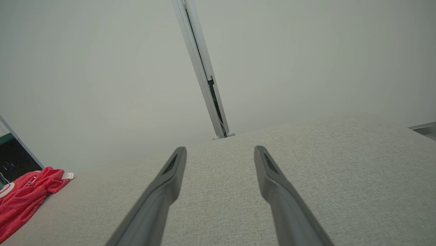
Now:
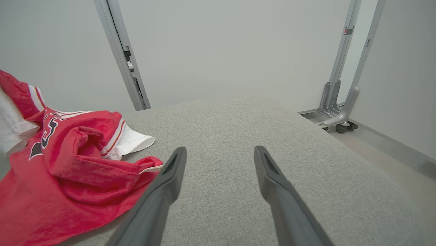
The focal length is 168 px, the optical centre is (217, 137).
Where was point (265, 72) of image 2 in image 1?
[361, 82]
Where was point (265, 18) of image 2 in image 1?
[359, 21]
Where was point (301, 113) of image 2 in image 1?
[415, 128]
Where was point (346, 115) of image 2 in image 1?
out of view
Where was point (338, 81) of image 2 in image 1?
out of view
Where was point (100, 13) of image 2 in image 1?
[189, 50]
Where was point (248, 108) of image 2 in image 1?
[360, 136]
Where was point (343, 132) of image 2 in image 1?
out of view
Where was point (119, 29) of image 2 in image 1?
[204, 62]
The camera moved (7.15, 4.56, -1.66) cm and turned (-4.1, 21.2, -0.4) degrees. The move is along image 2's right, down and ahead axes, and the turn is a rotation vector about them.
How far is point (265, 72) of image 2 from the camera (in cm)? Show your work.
Match in image 1: (361, 82)
Lens distortion: too large to triangulate
Depth ≈ 81.5 cm
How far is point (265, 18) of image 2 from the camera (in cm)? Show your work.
Match in image 1: (359, 21)
Lens distortion: too large to triangulate
Depth ≈ 68.8 cm
